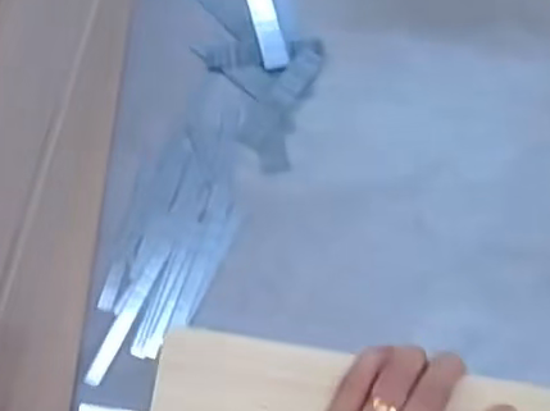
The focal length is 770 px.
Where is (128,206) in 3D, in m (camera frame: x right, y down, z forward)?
(-0.124, 0.001, 0.647)

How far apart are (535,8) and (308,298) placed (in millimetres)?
362

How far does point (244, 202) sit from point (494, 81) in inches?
9.84

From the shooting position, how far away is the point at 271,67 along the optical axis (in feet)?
2.321

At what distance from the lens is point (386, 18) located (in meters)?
0.728

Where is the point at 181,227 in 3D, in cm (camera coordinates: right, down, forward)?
(-8.0, 1.9, 65.1)

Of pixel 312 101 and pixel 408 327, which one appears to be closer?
pixel 408 327

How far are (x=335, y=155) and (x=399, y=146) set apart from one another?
0.056m

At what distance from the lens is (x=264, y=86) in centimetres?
70.3

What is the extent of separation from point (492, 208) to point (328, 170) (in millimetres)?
139

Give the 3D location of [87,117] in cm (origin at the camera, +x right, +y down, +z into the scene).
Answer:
(-15.8, -7.5, 63.4)

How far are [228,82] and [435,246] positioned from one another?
232 mm

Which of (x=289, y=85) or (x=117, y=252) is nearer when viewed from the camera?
(x=117, y=252)

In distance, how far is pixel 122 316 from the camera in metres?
0.620

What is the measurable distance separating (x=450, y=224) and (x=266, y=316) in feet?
0.567

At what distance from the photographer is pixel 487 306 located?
0.633 metres

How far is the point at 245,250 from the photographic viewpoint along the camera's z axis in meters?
0.654

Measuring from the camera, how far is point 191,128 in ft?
2.223

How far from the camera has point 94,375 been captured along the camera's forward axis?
602 millimetres

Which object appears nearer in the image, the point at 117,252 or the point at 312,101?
the point at 117,252

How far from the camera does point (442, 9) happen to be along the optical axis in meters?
0.734
